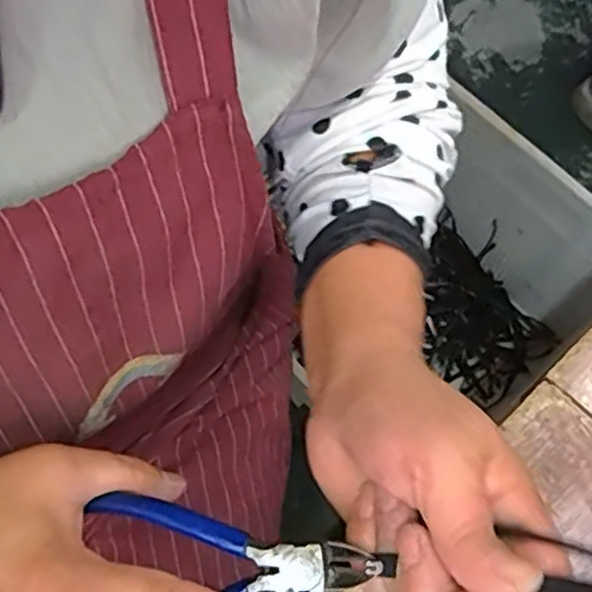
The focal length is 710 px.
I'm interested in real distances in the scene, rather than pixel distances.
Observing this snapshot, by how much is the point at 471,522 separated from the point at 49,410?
0.169m

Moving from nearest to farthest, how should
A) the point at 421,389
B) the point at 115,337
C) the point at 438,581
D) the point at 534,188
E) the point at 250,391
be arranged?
1. the point at 438,581
2. the point at 421,389
3. the point at 115,337
4. the point at 250,391
5. the point at 534,188

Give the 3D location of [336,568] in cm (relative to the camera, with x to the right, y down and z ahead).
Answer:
(1.4, 9.8, 24.6)

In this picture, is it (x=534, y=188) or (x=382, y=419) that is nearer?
(x=382, y=419)

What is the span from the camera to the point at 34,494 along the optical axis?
24.3cm

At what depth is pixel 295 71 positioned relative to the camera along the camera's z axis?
10.41 inches

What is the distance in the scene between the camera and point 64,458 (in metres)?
0.256

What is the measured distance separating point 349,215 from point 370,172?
0.91 inches

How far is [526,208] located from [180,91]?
0.854 m

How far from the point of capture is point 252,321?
0.455 meters

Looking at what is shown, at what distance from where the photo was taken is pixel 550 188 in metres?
0.937

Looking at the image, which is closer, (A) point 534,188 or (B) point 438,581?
(B) point 438,581

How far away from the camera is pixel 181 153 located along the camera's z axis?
24.7cm

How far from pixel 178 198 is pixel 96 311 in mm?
50

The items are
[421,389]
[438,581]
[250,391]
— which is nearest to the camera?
[438,581]

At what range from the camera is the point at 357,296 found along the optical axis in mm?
285

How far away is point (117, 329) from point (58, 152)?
0.248 feet

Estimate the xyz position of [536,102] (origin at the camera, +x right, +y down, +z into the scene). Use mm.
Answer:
(454, -361, 1373)

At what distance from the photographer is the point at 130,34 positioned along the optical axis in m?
0.221

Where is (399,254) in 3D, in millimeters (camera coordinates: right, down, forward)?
(44, -17, 301)

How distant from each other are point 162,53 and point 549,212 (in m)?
0.839

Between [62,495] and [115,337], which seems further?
[115,337]

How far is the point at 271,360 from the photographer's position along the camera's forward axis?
0.466 meters
